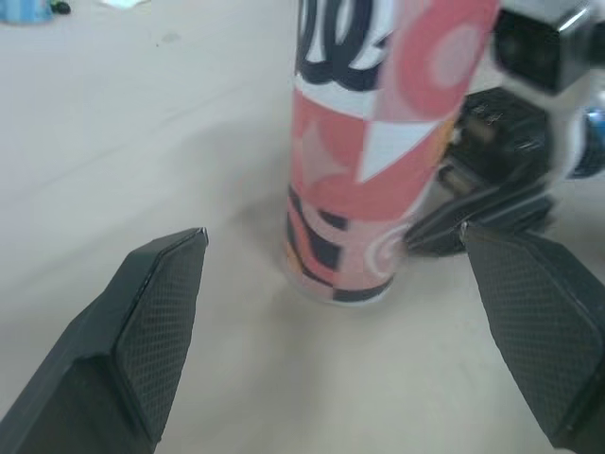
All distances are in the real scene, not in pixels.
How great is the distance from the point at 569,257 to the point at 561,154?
5.34 inches

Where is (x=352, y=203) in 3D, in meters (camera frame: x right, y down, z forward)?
(0.019, -0.009, 0.142)

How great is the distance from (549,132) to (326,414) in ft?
0.540

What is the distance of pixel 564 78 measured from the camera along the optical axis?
0.158 metres

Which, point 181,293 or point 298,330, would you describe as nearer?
point 181,293

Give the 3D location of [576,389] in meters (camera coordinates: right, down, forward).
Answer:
(0.046, 0.027, 0.062)

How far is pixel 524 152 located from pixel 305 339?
13.6 cm

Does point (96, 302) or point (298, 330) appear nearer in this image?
point (96, 302)

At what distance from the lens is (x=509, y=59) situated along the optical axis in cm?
17.3

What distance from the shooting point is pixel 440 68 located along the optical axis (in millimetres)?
110

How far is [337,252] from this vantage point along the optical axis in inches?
6.19

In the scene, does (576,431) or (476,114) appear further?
(476,114)

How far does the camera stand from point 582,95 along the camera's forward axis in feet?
0.554

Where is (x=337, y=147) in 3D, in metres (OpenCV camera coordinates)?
(0.012, -0.028, 0.130)

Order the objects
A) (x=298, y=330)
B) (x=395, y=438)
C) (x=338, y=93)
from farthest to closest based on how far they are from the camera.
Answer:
(x=298, y=330) > (x=395, y=438) > (x=338, y=93)

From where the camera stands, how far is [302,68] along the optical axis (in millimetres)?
126

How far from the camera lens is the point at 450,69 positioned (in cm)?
11.2

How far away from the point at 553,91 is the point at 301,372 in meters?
0.168

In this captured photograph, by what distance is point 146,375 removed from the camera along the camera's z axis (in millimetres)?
65

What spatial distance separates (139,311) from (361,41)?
0.302 ft

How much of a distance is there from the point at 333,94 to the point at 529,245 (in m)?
0.074

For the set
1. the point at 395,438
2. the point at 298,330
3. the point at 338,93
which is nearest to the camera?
the point at 338,93

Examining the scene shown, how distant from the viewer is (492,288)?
0.285 feet
